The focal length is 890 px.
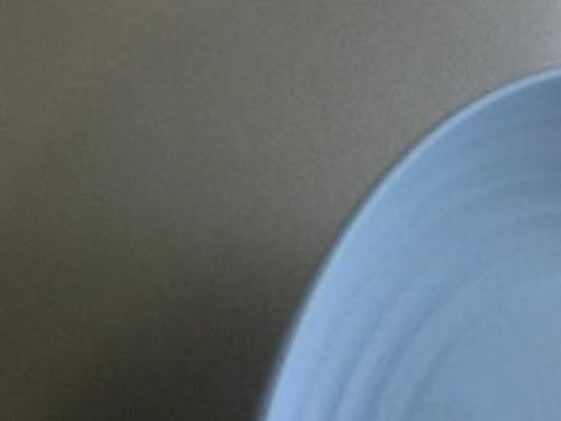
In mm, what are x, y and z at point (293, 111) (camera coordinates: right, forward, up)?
(4, 241, 27)

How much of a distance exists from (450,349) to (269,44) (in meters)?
0.091

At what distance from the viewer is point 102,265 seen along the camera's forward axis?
0.684ft

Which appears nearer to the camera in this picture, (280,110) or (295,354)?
(295,354)

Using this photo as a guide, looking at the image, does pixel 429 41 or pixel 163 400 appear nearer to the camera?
pixel 163 400

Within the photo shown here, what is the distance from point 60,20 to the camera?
0.685 feet

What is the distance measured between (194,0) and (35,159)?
6.1cm

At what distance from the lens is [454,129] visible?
184mm

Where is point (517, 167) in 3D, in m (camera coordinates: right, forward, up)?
(0.051, 0.203, 0.010)

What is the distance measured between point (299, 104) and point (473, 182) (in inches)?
2.45

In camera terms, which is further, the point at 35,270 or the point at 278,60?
the point at 278,60

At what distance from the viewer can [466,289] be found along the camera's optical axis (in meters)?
0.208

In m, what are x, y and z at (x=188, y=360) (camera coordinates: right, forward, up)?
(-0.022, 0.218, -0.036)

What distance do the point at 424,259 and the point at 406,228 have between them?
1.1 centimetres

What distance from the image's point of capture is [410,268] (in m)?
0.195

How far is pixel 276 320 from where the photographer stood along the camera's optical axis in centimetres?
23.3

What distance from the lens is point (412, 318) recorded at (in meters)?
0.199

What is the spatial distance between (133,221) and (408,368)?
7.1cm

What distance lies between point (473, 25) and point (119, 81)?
0.394 feet

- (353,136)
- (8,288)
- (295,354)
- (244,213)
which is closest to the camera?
(295,354)

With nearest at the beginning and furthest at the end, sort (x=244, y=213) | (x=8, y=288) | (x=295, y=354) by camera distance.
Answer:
(x=295, y=354), (x=8, y=288), (x=244, y=213)

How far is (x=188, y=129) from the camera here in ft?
0.735

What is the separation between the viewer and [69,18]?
21.0cm
